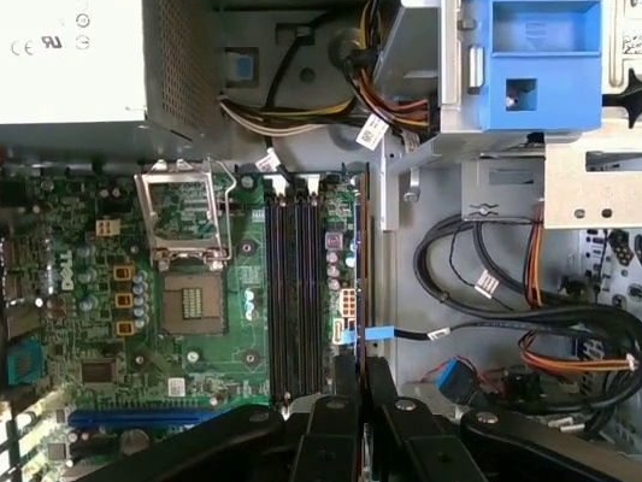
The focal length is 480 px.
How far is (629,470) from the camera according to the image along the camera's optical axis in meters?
0.085

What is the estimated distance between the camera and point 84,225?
315mm

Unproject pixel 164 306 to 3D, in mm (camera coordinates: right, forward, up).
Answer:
(-104, 317, -44)

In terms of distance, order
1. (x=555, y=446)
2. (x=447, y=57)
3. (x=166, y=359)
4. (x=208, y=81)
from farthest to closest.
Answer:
1. (x=166, y=359)
2. (x=208, y=81)
3. (x=447, y=57)
4. (x=555, y=446)

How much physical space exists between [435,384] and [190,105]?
0.238m

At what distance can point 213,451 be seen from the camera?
9.5cm

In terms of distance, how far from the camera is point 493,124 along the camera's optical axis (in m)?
0.160

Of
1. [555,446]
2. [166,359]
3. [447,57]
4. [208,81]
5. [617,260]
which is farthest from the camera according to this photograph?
[166,359]

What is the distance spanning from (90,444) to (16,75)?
25.3 cm

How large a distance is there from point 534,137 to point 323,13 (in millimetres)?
194

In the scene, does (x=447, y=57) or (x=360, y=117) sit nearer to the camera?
(x=447, y=57)

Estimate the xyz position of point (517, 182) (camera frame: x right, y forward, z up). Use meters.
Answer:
(0.113, 0.271, 0.033)

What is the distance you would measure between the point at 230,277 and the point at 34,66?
0.177 meters

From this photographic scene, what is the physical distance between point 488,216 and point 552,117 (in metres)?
0.117

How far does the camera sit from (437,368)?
1.100 ft

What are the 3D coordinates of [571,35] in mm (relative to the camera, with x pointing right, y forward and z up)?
(87, 163, 71)

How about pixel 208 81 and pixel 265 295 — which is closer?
pixel 208 81

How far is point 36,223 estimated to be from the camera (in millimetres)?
315

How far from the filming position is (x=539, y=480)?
9.5 cm

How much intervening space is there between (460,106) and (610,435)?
0.251m

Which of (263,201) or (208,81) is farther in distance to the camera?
(263,201)

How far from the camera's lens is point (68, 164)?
12.53 inches

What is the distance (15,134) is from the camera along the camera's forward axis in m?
0.196
